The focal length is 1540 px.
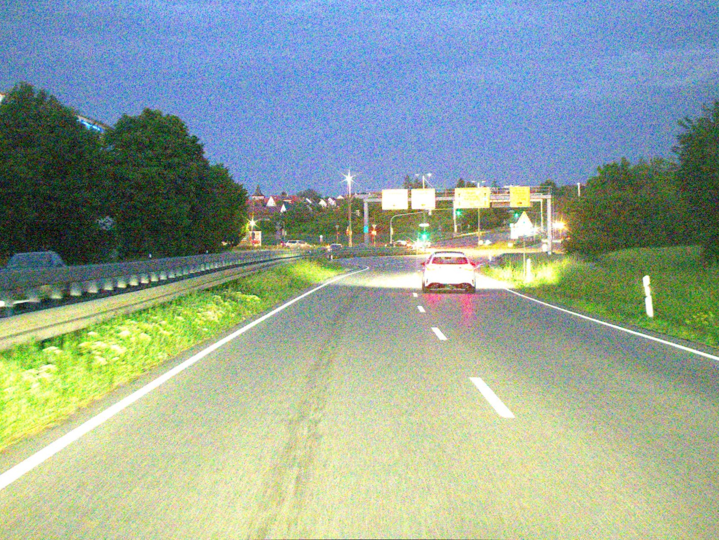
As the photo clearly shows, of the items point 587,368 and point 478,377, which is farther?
point 587,368

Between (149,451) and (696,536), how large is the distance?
4.70 metres

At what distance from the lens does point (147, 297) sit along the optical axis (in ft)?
74.6

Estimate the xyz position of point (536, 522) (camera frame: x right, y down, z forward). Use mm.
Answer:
(978, 1383, 8501)

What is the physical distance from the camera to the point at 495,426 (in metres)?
13.1

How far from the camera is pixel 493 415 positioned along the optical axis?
13.9 meters

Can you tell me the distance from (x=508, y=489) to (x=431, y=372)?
28.7 ft

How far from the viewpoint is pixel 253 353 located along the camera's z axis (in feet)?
71.1

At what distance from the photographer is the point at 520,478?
10.2 m

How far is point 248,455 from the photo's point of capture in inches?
436

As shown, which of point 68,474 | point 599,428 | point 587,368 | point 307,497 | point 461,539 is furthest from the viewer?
point 587,368

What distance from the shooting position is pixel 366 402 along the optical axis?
49.3 ft

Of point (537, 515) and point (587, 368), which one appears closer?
point (537, 515)

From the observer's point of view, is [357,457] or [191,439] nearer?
[357,457]

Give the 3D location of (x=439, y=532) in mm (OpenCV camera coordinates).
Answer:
(433, 1406, 8315)

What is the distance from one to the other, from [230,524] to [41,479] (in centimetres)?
206

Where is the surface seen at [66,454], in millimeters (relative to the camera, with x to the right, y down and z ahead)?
(-2114, 1318, 11108)

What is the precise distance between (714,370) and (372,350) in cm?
539

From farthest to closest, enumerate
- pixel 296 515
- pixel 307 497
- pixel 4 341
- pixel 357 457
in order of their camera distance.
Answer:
pixel 4 341, pixel 357 457, pixel 307 497, pixel 296 515

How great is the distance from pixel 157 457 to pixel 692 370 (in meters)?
10.0

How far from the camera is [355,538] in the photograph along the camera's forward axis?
799 cm

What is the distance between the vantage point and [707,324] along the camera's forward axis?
29974 mm

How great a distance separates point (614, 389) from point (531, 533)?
856 cm
